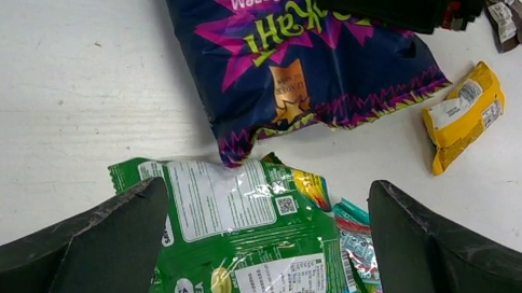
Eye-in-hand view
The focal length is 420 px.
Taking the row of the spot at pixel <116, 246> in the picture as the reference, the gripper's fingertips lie above it.
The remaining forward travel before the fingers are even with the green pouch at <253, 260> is 18 mm.
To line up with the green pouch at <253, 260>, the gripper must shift left.
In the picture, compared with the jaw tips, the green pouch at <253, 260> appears lower.
